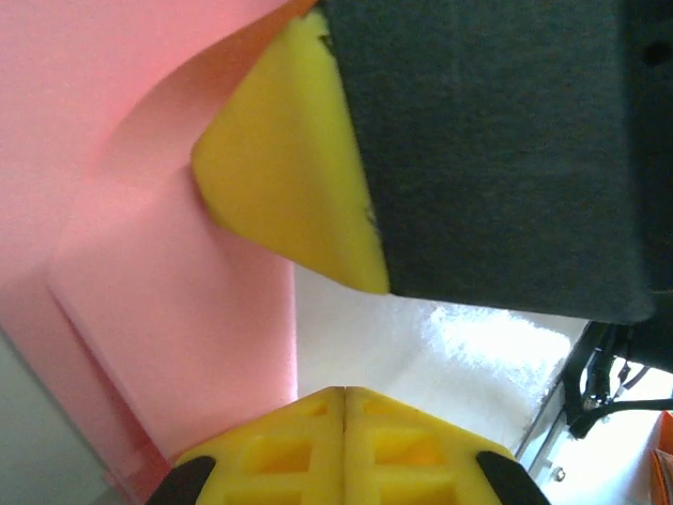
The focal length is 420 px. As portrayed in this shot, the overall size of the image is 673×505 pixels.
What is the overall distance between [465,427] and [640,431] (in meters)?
0.471

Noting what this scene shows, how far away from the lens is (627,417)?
434 millimetres

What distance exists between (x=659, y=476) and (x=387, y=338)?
2.282 ft

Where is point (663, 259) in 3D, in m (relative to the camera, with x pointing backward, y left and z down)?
(-0.048, -0.038, 0.001)

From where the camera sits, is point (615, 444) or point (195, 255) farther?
point (615, 444)

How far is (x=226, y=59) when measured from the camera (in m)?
0.073

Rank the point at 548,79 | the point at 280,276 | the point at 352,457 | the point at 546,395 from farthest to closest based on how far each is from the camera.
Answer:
the point at 546,395, the point at 280,276, the point at 352,457, the point at 548,79

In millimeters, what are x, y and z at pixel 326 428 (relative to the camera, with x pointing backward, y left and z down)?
(-72, 2, 30)

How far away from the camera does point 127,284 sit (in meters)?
0.063

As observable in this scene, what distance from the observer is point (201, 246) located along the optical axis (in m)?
0.069

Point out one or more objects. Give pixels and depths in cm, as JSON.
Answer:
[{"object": "sheet", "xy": [156, 295], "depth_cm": 6.5}]

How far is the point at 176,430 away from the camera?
0.230 ft

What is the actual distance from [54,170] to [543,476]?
1.017 ft

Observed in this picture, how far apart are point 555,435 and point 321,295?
0.247 m

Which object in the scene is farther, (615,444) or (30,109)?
(615,444)

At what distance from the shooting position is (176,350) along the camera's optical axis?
6.8cm

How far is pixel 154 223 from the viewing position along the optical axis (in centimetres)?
6.5

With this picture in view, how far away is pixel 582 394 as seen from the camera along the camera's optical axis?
27.6 cm
